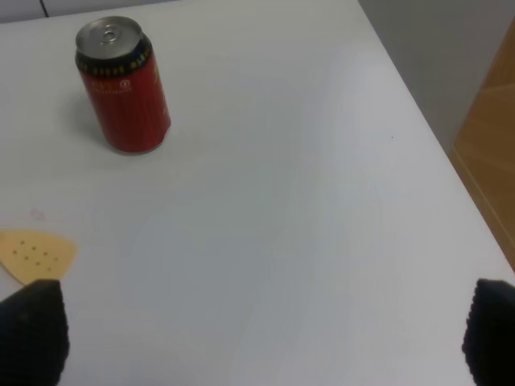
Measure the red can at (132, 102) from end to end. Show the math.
Actual size ≈ 12.4 cm
Edges: (100, 19), (151, 149)
Size in pixels = √((151 - 100)² + (149 - 19)²) = 140 px
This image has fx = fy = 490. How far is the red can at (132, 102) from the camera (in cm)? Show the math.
Depth = focal length · actual size / size in pixels = 490 · 12.4 / 140 = 43.4 cm
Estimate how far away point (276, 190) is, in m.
0.458
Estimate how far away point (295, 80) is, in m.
0.550
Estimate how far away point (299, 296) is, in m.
0.395
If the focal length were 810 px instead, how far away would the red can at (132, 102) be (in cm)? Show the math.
Depth = focal length · actual size / size in pixels = 810 · 12.4 / 140 = 71.7 cm
